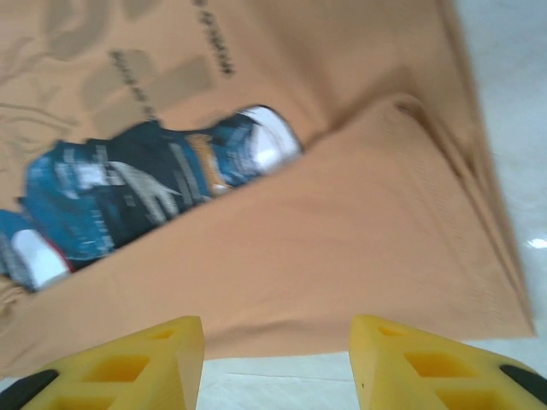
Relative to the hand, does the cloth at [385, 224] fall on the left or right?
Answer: right
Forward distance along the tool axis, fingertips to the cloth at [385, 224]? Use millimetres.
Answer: 78 mm
